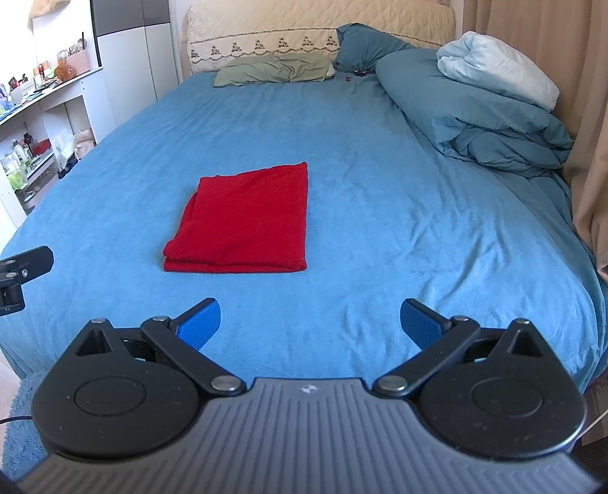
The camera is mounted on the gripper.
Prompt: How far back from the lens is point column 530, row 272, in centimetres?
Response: 38.7

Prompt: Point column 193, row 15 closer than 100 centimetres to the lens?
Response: no

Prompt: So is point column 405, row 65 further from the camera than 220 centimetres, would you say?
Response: no

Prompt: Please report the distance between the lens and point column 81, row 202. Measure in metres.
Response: 0.562

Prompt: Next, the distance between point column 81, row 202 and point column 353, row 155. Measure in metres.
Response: 0.730

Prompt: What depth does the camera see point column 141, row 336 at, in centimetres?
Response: 7.9

